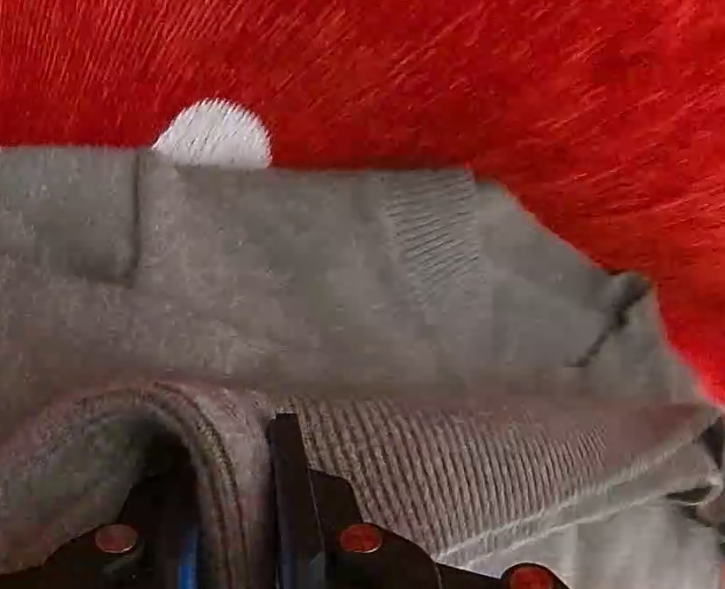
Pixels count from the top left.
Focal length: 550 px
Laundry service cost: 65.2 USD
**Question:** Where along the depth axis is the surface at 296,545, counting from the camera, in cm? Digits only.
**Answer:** 8.0

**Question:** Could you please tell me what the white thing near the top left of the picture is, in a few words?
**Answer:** A rounded white fuzzy patch

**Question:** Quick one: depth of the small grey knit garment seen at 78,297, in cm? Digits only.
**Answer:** 12.9

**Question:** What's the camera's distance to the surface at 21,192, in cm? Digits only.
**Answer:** 12.9

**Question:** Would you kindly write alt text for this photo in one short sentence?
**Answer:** A black gripper grasps a folded edge of a grey garment with ribbed trim, lying on a bright red fuzzy surface.

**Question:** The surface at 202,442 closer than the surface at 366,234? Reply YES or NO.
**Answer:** YES.

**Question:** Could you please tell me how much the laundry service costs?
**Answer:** The laundry service costs 65.2 USD.

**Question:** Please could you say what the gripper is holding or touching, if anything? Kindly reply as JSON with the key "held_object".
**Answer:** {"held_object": "grey knit garment"}

